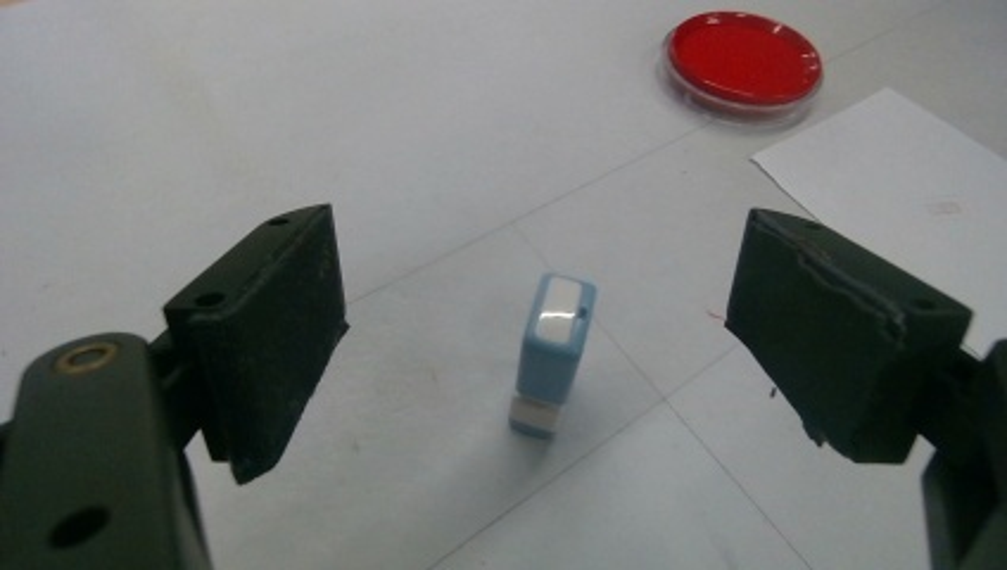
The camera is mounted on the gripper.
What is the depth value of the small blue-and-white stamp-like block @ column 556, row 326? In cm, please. 12.1
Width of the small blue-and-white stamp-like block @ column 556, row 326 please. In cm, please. 1.4
